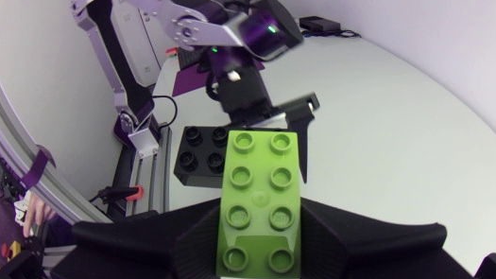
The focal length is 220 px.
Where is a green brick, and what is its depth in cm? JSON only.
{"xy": [259, 220], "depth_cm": 8.3}
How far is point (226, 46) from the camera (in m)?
0.223
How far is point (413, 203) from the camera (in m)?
0.299
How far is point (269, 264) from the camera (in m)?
0.074
